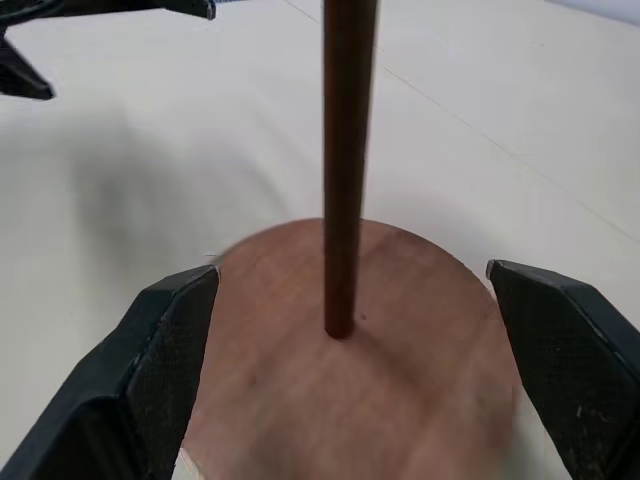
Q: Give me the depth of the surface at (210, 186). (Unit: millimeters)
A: 260 mm
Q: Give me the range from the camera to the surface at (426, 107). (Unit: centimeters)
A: 35.3 cm
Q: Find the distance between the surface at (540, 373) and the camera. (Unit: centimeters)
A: 7.9 cm
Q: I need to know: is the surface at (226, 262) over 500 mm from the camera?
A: nope
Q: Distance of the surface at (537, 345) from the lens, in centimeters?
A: 8.0 cm
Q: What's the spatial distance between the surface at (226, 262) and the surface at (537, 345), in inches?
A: 5.7 in
